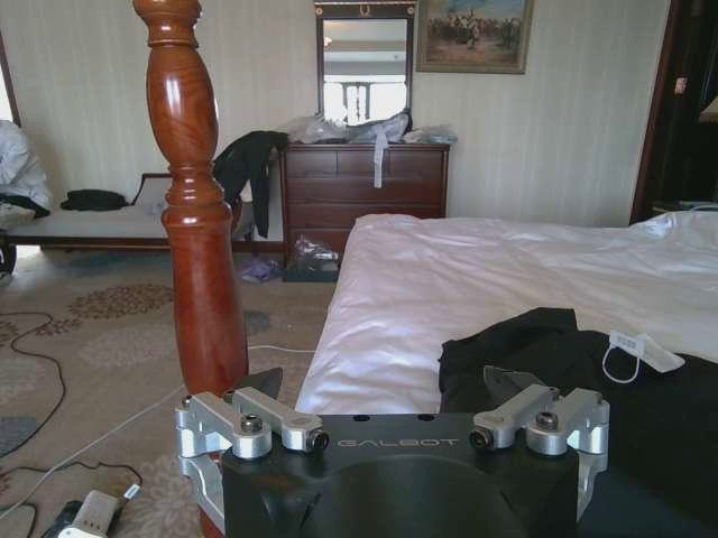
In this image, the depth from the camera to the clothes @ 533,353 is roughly 0.5 m.
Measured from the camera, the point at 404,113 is 3.1 m away.
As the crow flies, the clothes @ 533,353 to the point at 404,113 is 2.8 m.
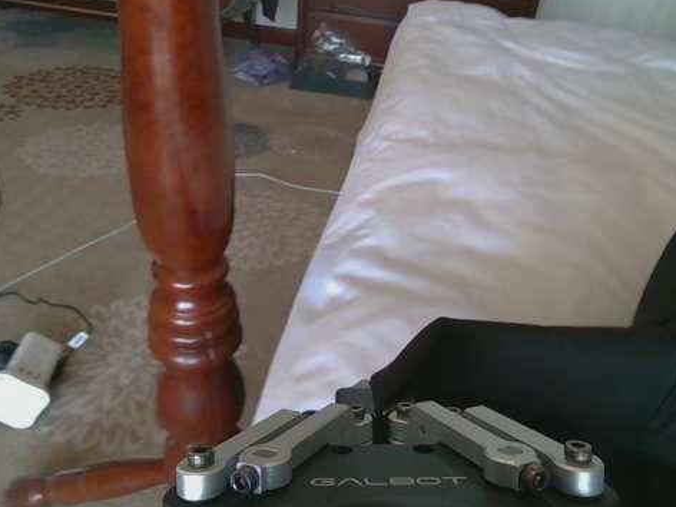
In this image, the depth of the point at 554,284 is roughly 0.5 m.
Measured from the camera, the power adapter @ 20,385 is 1.0 m away.
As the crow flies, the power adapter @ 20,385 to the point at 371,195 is 0.8 m.
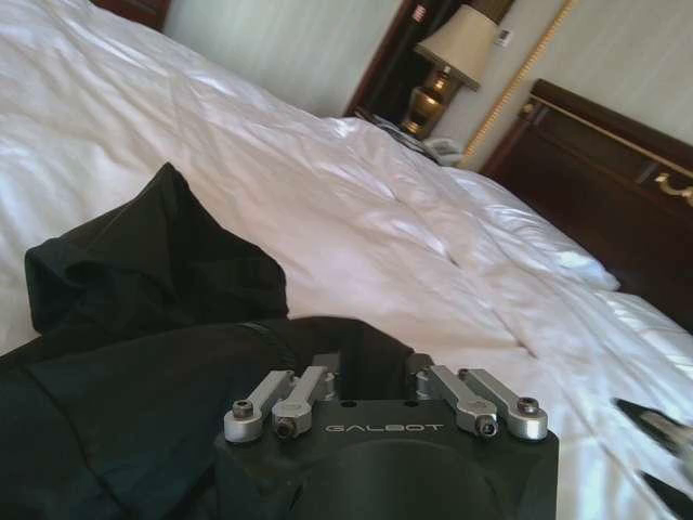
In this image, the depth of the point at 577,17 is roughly 2.1 m.
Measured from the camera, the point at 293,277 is 0.6 m away.
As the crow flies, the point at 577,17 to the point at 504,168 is 0.8 m.
